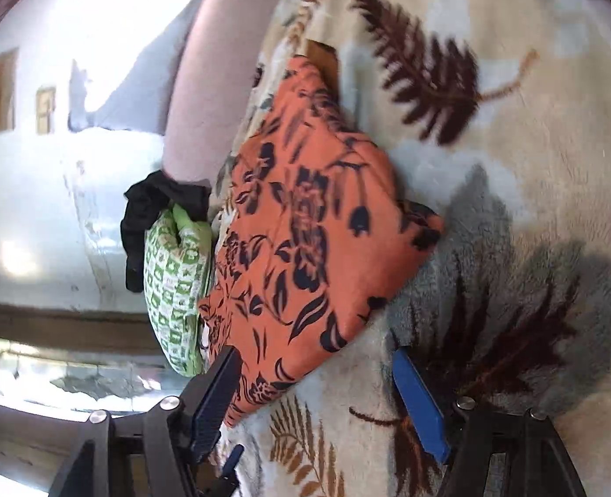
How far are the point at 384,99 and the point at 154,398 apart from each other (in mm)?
1366

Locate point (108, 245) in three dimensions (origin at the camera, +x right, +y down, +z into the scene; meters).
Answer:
(-0.870, -0.037, 0.960)

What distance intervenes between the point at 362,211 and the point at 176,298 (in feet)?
1.997

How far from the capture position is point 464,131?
9.7 centimetres

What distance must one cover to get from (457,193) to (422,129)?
43mm

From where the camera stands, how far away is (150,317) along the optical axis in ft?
2.247

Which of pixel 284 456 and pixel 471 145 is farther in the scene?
pixel 284 456

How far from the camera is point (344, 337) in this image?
0.430ft

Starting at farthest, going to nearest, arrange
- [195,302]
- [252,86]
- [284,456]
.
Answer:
[195,302] > [252,86] > [284,456]

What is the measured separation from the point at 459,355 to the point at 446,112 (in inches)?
4.37

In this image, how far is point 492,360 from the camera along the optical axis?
7.7cm

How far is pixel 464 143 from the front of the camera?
9.8 cm

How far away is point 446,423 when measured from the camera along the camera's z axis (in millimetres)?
60

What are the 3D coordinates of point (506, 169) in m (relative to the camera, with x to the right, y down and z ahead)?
(0.076, -0.033, 0.079)

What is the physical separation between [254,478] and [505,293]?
430 millimetres

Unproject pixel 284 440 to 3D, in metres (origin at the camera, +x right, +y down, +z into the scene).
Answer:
(-0.023, 0.196, 0.226)

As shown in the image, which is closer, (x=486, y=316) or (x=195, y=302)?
(x=486, y=316)

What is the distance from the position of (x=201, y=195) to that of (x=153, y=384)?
1.003 metres

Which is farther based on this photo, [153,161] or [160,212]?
[153,161]

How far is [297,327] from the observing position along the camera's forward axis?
165mm

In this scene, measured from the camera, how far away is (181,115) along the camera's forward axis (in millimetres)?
486

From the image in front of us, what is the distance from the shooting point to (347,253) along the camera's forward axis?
5.06 inches

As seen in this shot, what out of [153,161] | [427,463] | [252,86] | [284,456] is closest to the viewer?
[427,463]
